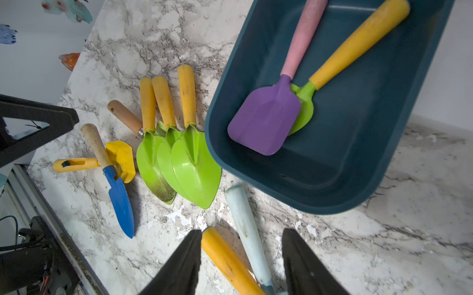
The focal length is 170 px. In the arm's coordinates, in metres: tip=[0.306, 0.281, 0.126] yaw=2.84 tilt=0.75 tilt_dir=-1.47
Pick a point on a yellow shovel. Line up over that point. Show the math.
Yellow shovel: pixel (230, 261)
Where the gripper would land: (270, 211)
Gap right in the picture: about -0.043 m
Gap up in the picture: about -0.050 m
Picture right, in the arm's axes = (cos(yaw), sin(yaw)) = (cos(2.84), sin(2.84)) = (-0.955, 0.297)
Picture up, in the arm's axes = (-sin(yaw), cos(yaw)) = (-0.297, -0.955)
Move = gap right * picture right + gap up * picture up = -0.043 * (-0.955, 0.297) + (-0.050) * (-0.297, -0.955) = (0.056, 0.035) m
Goal = tip + move = (0.306, 0.281) + (0.056, 0.035) = (0.362, 0.316) m
Length of the move = sqrt(0.056^2 + 0.035^2) = 0.066 m
Lined up to begin with (within 0.02 m)? 0.066 >= 0.02, so no
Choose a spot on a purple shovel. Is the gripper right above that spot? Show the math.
Purple shovel: pixel (265, 120)
Where the gripper would land: (270, 211)
Gap right in the picture: about 0.001 m
Gap up in the picture: about 0.101 m
Picture right, in the arm's axes = (cos(yaw), sin(yaw)) = (cos(2.84), sin(2.84)) = (-0.955, 0.297)
Picture up, in the arm's axes = (-sin(yaw), cos(yaw)) = (-0.297, -0.955)
Move = gap right * picture right + gap up * picture up = 0.001 * (-0.955, 0.297) + 0.101 * (-0.297, -0.955) = (-0.031, -0.096) m
Goal = tip + move = (0.306, 0.281) + (-0.031, -0.096) = (0.275, 0.185) m
Length of the move = sqrt((-0.031)^2 + (-0.096)^2) = 0.101 m
Lined up (within 0.02 m)? 0.101 >= 0.02, so no
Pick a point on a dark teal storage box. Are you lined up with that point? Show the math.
Dark teal storage box: pixel (358, 143)
Where the gripper would land: (270, 211)
Gap right in the picture: about 0.097 m
Gap up in the picture: about 0.071 m
Picture right, in the arm's axes = (cos(yaw), sin(yaw)) = (cos(2.84), sin(2.84)) = (-0.955, 0.297)
Picture up, in the arm's axes = (-sin(yaw), cos(yaw)) = (-0.297, -0.955)
Move = gap right * picture right + gap up * picture up = 0.097 * (-0.955, 0.297) + 0.071 * (-0.297, -0.955) = (-0.114, -0.039) m
Goal = tip + move = (0.306, 0.281) + (-0.114, -0.039) = (0.192, 0.242) m
Length of the move = sqrt((-0.114)^2 + (-0.039)^2) = 0.120 m
Lined up (within 0.02 m)? 0.120 >= 0.02, so no
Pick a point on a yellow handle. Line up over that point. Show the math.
Yellow handle: pixel (358, 40)
Where the gripper would land: (270, 211)
Gap right in the picture: about 0.100 m
Gap up in the picture: about 0.164 m
Picture right, in the arm's axes = (cos(yaw), sin(yaw)) = (cos(2.84), sin(2.84)) = (-0.955, 0.297)
Picture up, in the arm's axes = (-sin(yaw), cos(yaw)) = (-0.297, -0.955)
Move = gap right * picture right + gap up * picture up = 0.100 * (-0.955, 0.297) + 0.164 * (-0.297, -0.955) = (-0.144, -0.127) m
Goal = tip + move = (0.306, 0.281) + (-0.144, -0.127) = (0.162, 0.154) m
Length of the move = sqrt((-0.144)^2 + (-0.127)^2) = 0.192 m
Lined up to begin with (within 0.02 m)? 0.192 >= 0.02, so no
